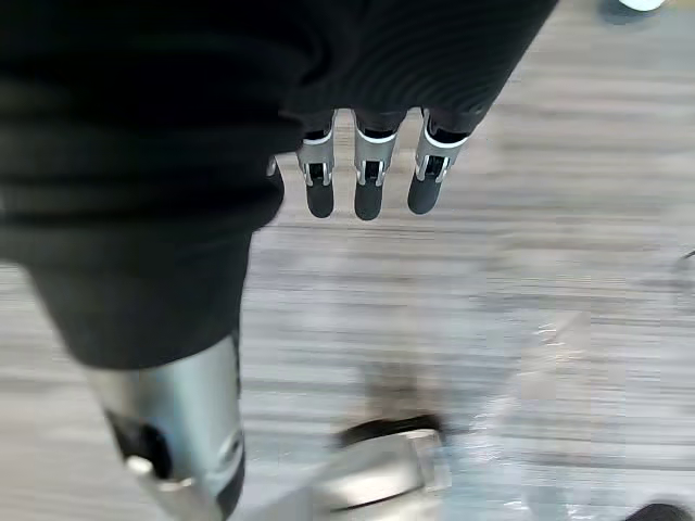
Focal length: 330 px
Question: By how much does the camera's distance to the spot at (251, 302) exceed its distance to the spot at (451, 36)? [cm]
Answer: approx. 51.4 cm

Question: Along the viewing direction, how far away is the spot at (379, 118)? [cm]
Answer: approx. 11.8 cm

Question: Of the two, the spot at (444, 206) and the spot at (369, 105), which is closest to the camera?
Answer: the spot at (369, 105)

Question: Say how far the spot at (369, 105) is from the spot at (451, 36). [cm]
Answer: approx. 2.1 cm

